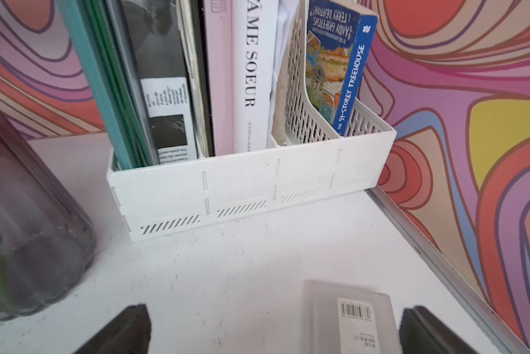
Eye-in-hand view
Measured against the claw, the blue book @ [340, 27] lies right.
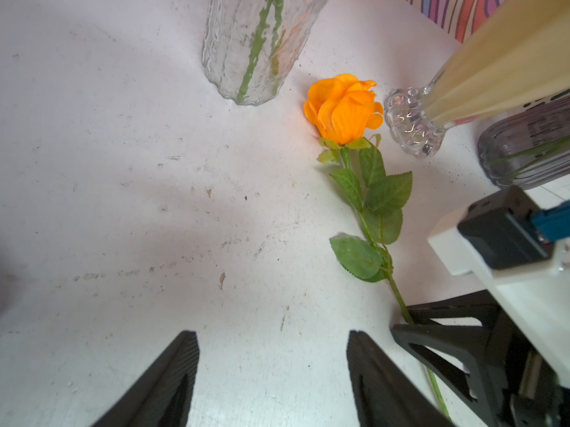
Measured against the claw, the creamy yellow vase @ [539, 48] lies right.
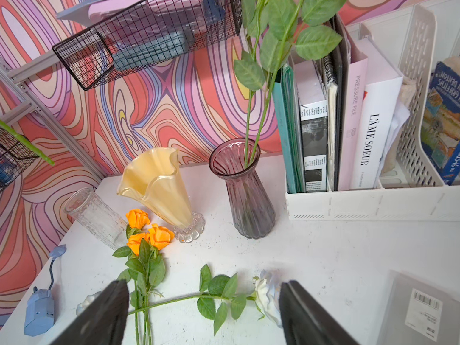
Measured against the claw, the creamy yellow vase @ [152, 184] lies left.
